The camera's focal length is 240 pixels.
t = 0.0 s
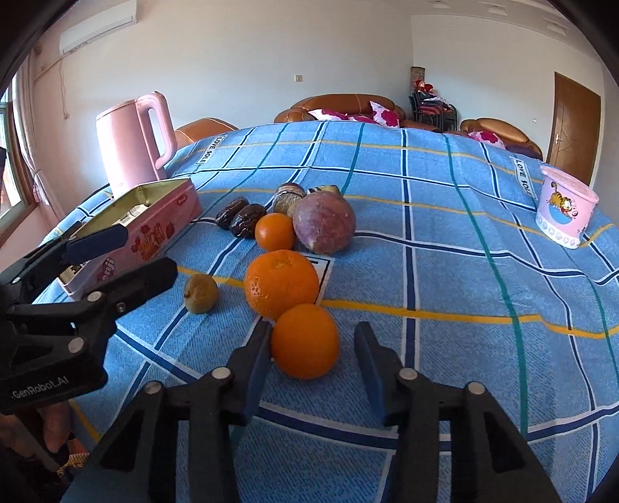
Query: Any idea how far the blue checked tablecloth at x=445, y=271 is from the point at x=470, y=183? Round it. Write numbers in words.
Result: Twenty-two centimetres.
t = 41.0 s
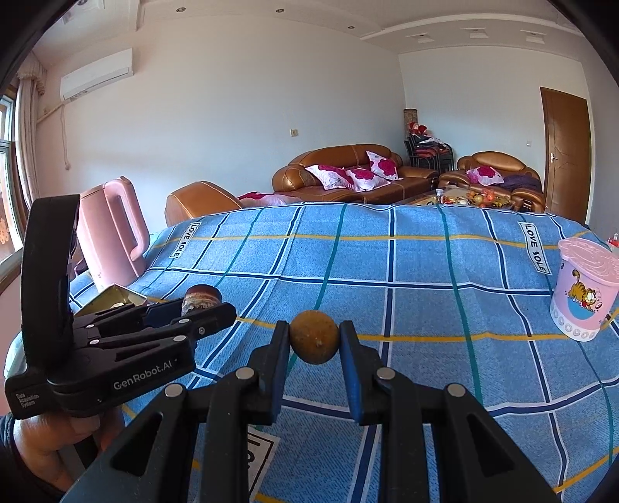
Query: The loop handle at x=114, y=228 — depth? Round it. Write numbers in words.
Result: Thirty-four centimetres.
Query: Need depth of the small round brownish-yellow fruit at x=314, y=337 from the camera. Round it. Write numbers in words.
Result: Eleven centimetres.
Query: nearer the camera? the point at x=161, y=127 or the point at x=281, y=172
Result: The point at x=161, y=127.
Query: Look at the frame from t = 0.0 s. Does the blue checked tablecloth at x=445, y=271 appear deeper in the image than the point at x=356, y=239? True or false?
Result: False.
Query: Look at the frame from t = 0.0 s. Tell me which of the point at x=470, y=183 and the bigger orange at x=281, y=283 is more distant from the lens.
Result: The point at x=470, y=183.
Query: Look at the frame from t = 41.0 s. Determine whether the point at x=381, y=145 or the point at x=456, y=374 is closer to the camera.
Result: The point at x=456, y=374.
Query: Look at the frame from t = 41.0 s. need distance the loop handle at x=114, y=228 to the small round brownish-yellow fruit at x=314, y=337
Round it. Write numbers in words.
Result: Forty-seven centimetres.
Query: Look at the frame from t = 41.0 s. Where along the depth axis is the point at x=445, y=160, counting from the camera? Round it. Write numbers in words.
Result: Three hundred ten centimetres.
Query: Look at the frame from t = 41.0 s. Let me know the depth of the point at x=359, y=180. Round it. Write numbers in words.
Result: Two hundred thirty-three centimetres.
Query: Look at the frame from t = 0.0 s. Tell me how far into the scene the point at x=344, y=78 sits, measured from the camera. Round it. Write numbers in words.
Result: Two hundred forty-two centimetres.
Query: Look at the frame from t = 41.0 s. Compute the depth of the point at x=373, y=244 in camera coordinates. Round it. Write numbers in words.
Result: Thirty-two centimetres.
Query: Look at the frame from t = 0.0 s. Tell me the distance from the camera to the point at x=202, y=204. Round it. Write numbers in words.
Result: Twenty-nine centimetres.
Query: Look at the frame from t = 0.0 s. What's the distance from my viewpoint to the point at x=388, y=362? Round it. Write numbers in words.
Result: Eight centimetres.
